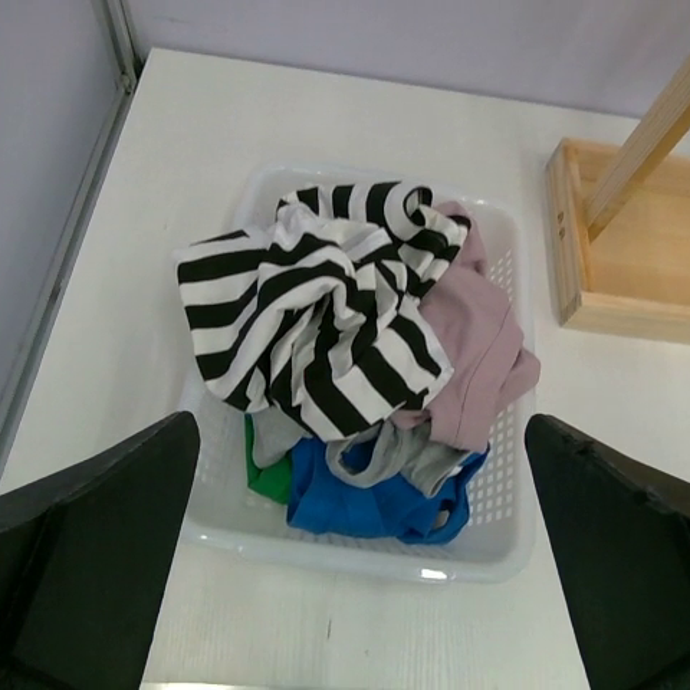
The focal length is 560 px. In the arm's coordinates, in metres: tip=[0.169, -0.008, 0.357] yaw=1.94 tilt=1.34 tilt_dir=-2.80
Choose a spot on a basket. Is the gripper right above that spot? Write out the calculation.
Basket: pixel (342, 554)
Going straight down, the gripper lands at: (321, 549)
Error right in the picture ≈ 0.015 m
Error up in the picture ≈ -0.003 m
Picture right, in the arm's axes = (cos(yaw), sin(yaw)) = (cos(1.94), sin(1.94)) = (-0.361, 0.933)
Picture up, in the arm's axes = (-sin(yaw), cos(yaw)) = (-0.933, -0.361)
Move = error right · picture right + error up · picture up = 0.015 · (-0.361, 0.933) + (-0.003) · (-0.933, -0.361) = (-0.003, 0.015) m
New position = tip + move = (0.169, -0.008) + (-0.003, 0.015) = (0.166, 0.007) m
Distance to move = √((-0.003)² + 0.015²) = 0.015 m
Lined up (within 0.02 m)? 0.015 < 0.02, so yes
